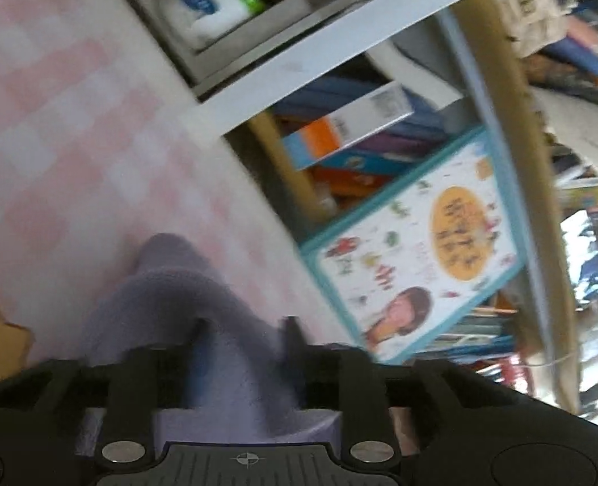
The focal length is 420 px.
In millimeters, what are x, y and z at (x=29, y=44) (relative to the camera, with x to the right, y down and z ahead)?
(-148, -111, 182)

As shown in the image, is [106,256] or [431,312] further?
[431,312]

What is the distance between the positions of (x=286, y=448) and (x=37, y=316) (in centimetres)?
11.5

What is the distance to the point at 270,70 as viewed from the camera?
1.283 ft

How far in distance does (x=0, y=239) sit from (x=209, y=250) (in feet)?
0.54

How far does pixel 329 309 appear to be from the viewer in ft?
1.62

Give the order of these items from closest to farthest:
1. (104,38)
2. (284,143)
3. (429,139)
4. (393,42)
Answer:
1. (104,38)
2. (393,42)
3. (284,143)
4. (429,139)

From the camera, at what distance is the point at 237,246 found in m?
0.33

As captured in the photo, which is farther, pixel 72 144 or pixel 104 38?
pixel 104 38

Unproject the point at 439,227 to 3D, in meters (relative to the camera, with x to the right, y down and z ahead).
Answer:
(0.181, -0.018, 0.523)

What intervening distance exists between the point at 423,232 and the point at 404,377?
45.0 centimetres

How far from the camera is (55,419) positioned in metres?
0.06

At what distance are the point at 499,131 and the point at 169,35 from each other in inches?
18.24

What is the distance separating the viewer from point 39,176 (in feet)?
0.53

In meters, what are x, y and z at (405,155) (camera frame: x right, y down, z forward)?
(0.141, -0.112, 0.533)

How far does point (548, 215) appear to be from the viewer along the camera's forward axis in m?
0.53

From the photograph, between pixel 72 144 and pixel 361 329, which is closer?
pixel 72 144

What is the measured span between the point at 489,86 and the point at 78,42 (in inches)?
19.51

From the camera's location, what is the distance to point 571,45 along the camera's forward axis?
438mm

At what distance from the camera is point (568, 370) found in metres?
0.70

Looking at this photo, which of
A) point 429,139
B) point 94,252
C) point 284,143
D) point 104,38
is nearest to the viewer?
point 94,252

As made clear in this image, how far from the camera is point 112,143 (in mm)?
226

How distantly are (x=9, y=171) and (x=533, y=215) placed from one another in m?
0.66
